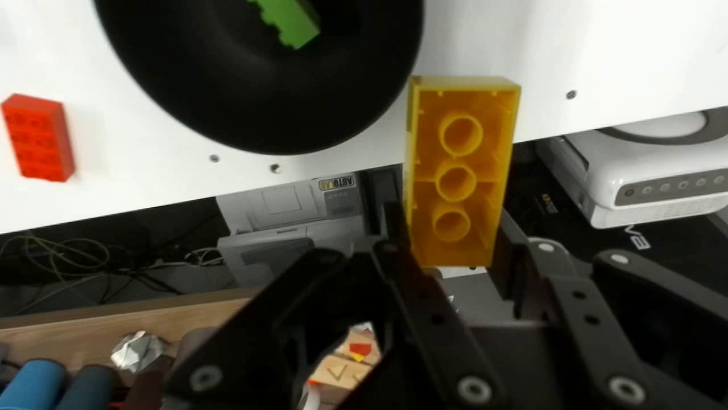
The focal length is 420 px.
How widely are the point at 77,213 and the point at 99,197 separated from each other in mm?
31

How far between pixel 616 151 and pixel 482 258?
0.890 m

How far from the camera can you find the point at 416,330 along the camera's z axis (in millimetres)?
84

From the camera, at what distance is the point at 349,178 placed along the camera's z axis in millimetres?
1450

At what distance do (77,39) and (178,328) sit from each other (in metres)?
0.483

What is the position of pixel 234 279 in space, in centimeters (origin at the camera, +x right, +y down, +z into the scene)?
(-51.3, 29.0, 164.2)

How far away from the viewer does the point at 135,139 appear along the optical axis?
1.103 ft

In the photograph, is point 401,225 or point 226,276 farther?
point 226,276

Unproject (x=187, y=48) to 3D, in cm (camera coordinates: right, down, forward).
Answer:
(-11.6, -10.3, 27.2)

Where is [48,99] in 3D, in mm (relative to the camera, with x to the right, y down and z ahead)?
(-236, -79, 312)

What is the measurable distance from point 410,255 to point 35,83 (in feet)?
1.077

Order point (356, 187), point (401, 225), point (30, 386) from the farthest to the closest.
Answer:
point (356, 187)
point (30, 386)
point (401, 225)

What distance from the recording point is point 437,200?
0.488 ft

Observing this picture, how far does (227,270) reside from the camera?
5.565ft

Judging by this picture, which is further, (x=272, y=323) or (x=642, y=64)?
(x=642, y=64)

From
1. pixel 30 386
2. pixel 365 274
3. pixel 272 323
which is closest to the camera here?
pixel 272 323

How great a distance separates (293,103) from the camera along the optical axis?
29.6 cm

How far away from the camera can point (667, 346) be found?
0.109 metres

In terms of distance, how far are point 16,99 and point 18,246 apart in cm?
170.1

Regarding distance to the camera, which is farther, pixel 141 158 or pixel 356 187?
pixel 356 187

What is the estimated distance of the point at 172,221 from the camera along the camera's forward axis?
5.360ft

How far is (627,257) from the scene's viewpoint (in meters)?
0.120

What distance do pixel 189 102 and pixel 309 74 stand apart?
0.085 metres
